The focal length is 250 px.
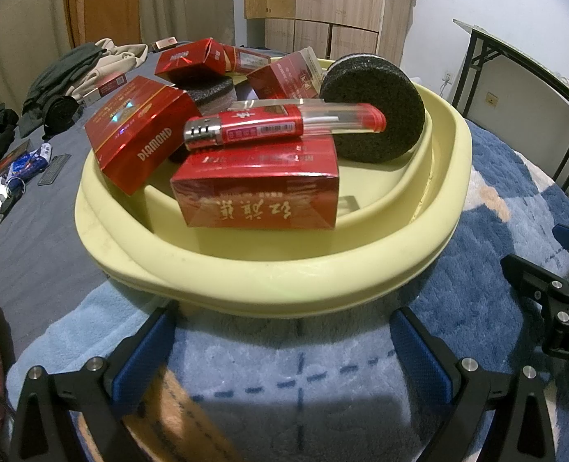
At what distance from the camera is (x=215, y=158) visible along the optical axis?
8.3 cm

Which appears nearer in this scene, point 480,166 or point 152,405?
point 152,405

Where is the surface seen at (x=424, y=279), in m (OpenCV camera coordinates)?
(0.066, 0.022, 0.105)

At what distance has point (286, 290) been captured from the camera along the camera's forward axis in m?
0.068

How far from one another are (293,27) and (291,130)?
214.3 cm

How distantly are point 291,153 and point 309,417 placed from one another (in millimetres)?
93

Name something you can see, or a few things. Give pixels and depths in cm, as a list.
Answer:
- black round sponge disc (402, 105): 11.9 cm
- red lighter (280, 126): 8.6 cm
- blue plaid blanket (325, 370): 8.3 cm
- pale yellow basin (276, 284): 6.8 cm

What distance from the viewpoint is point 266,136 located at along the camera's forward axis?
8.8 cm

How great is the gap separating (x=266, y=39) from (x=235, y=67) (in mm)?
2270

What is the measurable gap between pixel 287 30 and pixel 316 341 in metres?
2.247

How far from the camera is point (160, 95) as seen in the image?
0.337 feet

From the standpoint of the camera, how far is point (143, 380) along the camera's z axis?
0.219 ft

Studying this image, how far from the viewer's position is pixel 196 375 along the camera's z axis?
8.2 cm

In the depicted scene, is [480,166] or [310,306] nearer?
[310,306]

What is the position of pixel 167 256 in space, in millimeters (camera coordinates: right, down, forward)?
(-38, 8, 76)

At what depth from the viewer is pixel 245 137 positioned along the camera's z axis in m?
0.087

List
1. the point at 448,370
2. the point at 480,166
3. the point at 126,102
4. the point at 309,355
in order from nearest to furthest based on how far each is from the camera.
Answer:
the point at 448,370 → the point at 309,355 → the point at 126,102 → the point at 480,166

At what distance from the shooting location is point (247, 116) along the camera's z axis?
0.287 ft
